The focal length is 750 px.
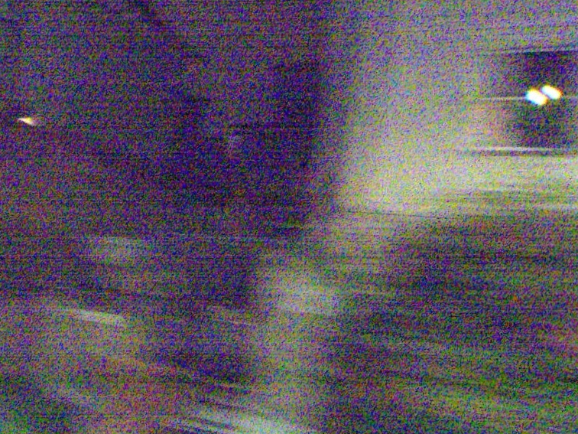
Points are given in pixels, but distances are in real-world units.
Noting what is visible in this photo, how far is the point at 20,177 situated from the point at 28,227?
65 cm

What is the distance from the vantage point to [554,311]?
4960 millimetres

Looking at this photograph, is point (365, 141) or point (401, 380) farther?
point (365, 141)

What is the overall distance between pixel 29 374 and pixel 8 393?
0.40 m

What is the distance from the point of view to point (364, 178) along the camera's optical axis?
9.24 metres

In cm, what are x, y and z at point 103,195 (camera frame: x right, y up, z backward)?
(-218, 26, -876)

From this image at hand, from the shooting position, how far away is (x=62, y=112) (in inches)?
618

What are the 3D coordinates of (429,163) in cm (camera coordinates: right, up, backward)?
(149, 56, -905)

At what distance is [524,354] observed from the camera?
5.07 metres

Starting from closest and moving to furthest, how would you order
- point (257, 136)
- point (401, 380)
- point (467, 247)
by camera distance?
1. point (401, 380)
2. point (467, 247)
3. point (257, 136)

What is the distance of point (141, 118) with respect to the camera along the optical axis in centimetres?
1904

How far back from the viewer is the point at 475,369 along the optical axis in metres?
4.78

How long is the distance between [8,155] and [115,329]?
2968 mm

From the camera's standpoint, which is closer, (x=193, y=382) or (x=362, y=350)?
(x=362, y=350)

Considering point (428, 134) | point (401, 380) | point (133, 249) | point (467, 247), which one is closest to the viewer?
point (401, 380)

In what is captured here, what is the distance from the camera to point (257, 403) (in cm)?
792

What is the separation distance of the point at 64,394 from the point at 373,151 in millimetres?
4435

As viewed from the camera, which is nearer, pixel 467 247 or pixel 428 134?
pixel 467 247

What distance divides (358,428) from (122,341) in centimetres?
354

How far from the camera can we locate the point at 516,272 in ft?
17.0

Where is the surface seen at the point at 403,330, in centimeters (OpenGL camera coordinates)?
(70, -71, -511)

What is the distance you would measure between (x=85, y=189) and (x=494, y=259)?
185 inches

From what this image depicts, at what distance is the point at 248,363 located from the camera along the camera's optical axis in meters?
8.74
